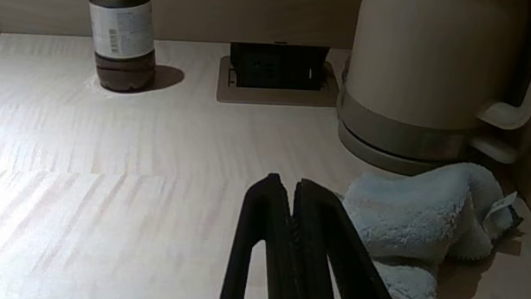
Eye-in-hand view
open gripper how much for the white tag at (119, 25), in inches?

about 2.4 inches

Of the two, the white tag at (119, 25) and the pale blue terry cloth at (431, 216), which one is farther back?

the white tag

